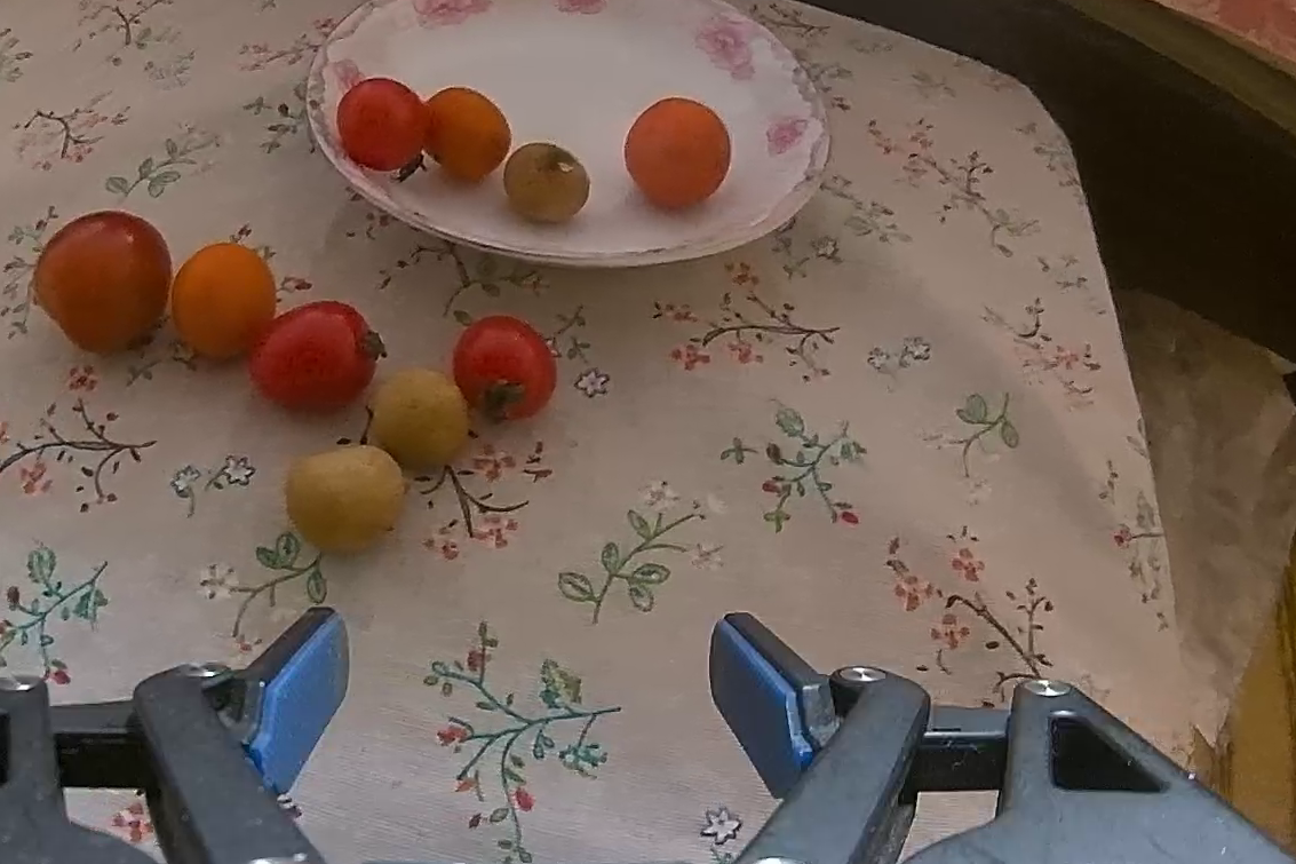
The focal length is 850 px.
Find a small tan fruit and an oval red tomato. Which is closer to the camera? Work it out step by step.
Small tan fruit: at (548, 184), depth ≈ 25.8 cm
Oval red tomato: at (319, 350), depth ≈ 22.3 cm
Compare the depths: 22.3 < 25.8
Closer to the camera: oval red tomato
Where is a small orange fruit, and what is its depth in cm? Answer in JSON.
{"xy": [681, 139], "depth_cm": 25.9}
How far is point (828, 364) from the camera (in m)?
0.259
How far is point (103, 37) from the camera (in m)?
0.332
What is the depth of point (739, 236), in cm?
23.8
